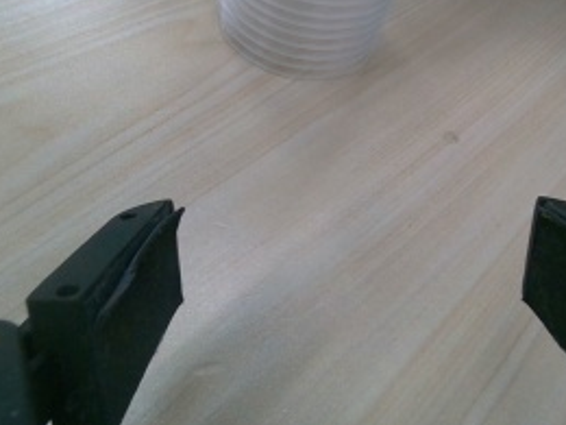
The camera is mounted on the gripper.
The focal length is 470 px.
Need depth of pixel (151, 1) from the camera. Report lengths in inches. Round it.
Depth: 8 in.
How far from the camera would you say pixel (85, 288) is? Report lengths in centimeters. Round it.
Looks like 7 cm.
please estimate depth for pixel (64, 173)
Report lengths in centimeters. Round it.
Around 15 cm.
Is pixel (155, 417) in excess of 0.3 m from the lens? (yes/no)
No
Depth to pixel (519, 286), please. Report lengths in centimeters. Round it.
It's about 16 cm away.
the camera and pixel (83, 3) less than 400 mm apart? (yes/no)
Yes
